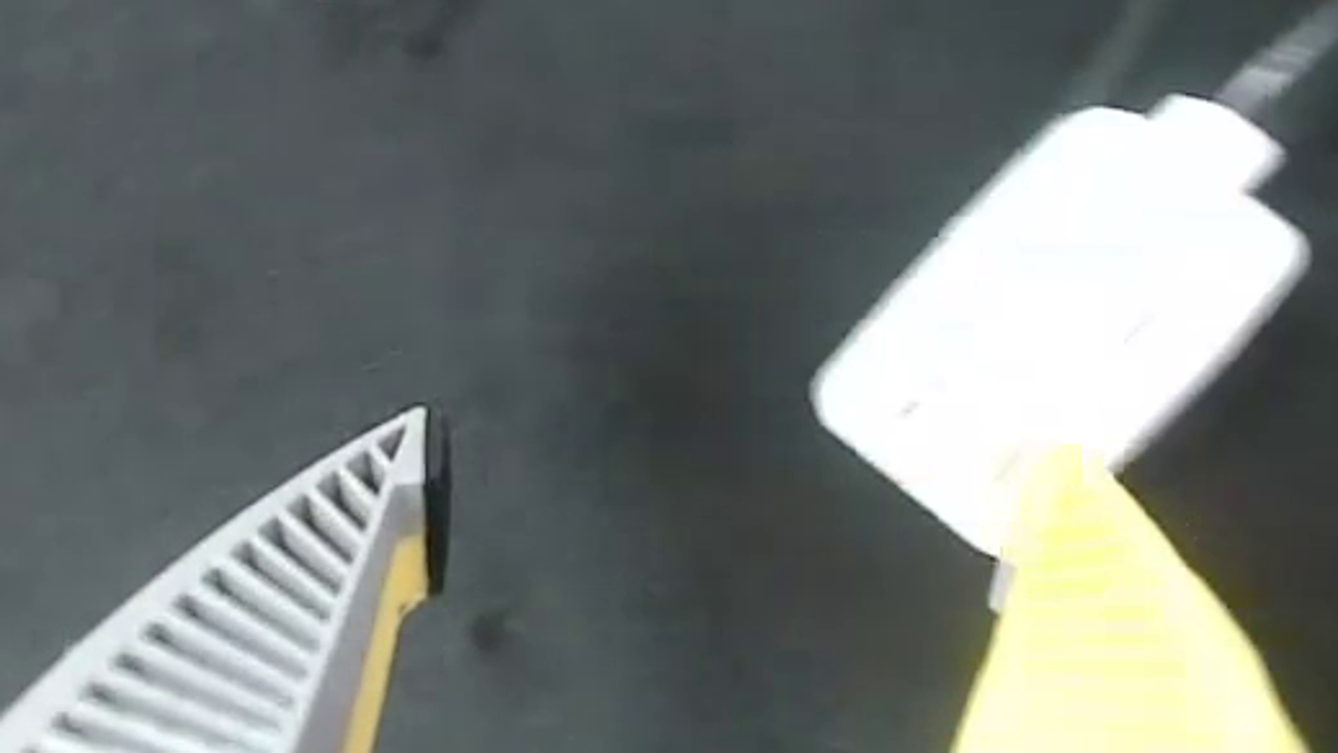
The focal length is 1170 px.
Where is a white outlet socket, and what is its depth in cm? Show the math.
Position in the image: (1068, 331)
Opposite edges: (905, 491), (1243, 122)
Size in pixels = sqrt((1243 - 905)^2 + (491 - 122)^2) = 500 px
Physical size ≈ 5.7 cm
Depth = focal length * physical size / size in pixels = 1170 * 5.7 / 500 = 13.3 cm
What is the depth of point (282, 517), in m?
0.103
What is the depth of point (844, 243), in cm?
16.0
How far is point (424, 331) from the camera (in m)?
0.167
